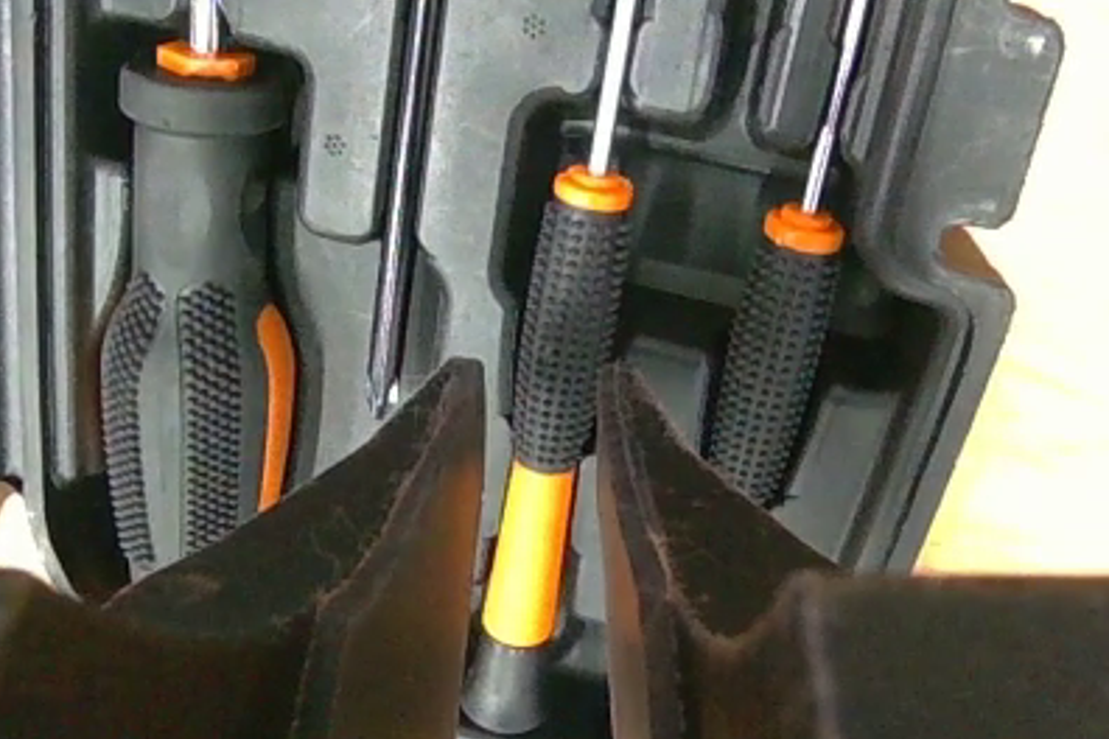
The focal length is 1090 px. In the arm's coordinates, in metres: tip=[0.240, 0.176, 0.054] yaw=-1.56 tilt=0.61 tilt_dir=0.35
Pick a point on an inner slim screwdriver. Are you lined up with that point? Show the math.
Inner slim screwdriver: at (569, 284)
Where the gripper would land, going straight down: (556, 364)
Gap right in the picture: about 0.001 m
Gap up in the picture: about 0.012 m
Picture right, in the arm's axes = (cos(yaw), sin(yaw)) = (cos(-1.56), sin(-1.56)) = (0.011, -1.000)
Picture up, in the arm's axes = (-sin(yaw), cos(yaw)) = (1.000, 0.011)
Move = gap right * picture right + gap up * picture up = 0.001 * (0.011, -1.000) + 0.012 * (1.000, 0.011) = (0.012, -0.001) m
Target = tip + move = (0.240, 0.176) + (0.012, -0.001) = (0.252, 0.175) m
Distance to move = sqrt(0.012^2 + (-0.001)^2) = 0.012 m
Lined up (within 0.02 m)? 0.012 < 0.02, so yes
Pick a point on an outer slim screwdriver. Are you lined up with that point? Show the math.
Outer slim screwdriver: at (779, 323)
Where the gripper would land, going straight down: (556, 364)
Gap right in the picture: about 0.031 m
Gap up in the picture: about 0.009 m
Picture right, in the arm's axes = (cos(yaw), sin(yaw)) = (cos(-1.56), sin(-1.56)) = (0.011, -1.000)
Picture up, in the arm's axes = (-sin(yaw), cos(yaw)) = (1.000, 0.011)
Move = gap right * picture right + gap up * picture up = 0.031 * (0.011, -1.000) + 0.009 * (1.000, 0.011) = (0.009, -0.031) m
Target = tip + move = (0.240, 0.176) + (0.009, -0.031) = (0.249, 0.145) m
Distance to move = sqrt(0.009^2 + (-0.031)^2) = 0.032 m
Lined up (within 0.02 m)? 0.032 >= 0.02, so no
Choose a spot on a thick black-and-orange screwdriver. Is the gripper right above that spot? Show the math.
Thick black-and-orange screwdriver: at (200, 370)
Where the gripper would land, going straight down: (556, 364)
Gap right in the picture: about -0.057 m
Gap up in the picture: about -0.005 m
Picture right, in the arm's axes = (cos(yaw), sin(yaw)) = (cos(-1.56), sin(-1.56)) = (0.011, -1.000)
Picture up, in the arm's axes = (-sin(yaw), cos(yaw)) = (1.000, 0.011)
Move = gap right * picture right + gap up * picture up = -0.057 * (0.011, -1.000) + (-0.005) * (1.000, 0.011) = (-0.006, 0.057) m
Target = tip + move = (0.240, 0.176) + (-0.006, 0.057) = (0.234, 0.233) m
Distance to move = sqrt((-0.006)^2 + 0.057^2) = 0.057 m
Lined up (within 0.02 m)? 0.057 >= 0.02, so no
